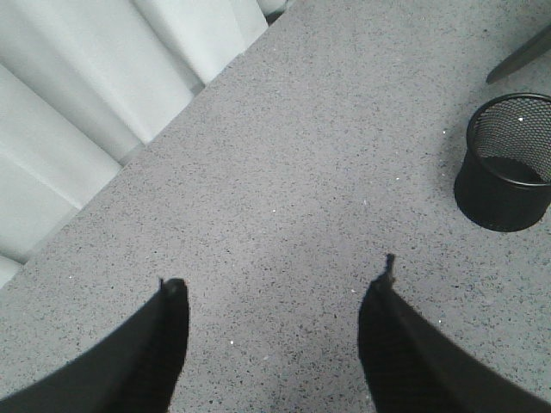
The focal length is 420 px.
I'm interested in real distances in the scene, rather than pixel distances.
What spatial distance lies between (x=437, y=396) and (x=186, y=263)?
399mm

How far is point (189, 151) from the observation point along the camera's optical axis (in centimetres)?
51.8

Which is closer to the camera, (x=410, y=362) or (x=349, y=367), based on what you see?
(x=410, y=362)

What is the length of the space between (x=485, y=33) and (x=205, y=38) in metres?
0.34

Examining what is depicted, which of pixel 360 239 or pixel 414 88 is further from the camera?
pixel 414 88

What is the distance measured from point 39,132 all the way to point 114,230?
0.13m

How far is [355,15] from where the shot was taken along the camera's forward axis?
572 mm

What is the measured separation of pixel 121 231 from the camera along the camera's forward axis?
48.1 centimetres

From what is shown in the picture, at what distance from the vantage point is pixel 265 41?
583mm

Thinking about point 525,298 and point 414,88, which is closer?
point 525,298

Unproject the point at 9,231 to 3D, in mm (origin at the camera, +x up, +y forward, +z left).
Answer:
(-48, 484, 300)

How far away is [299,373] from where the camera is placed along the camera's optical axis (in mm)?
373

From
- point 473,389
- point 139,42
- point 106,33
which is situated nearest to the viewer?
point 473,389

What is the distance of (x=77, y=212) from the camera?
1.656 ft

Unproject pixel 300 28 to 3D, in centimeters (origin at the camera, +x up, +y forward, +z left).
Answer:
(21.9, 58.1, -3.4)

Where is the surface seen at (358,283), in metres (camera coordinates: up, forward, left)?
(-0.089, 0.401, -0.078)

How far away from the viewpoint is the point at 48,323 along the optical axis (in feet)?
1.46

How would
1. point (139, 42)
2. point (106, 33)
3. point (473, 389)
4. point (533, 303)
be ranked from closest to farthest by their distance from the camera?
point (473, 389)
point (533, 303)
point (106, 33)
point (139, 42)

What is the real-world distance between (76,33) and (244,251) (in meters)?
0.26

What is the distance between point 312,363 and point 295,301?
0.06m

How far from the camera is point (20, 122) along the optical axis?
1.297 feet

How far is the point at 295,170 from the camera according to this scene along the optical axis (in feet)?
1.56

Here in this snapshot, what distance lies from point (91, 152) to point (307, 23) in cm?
32.8
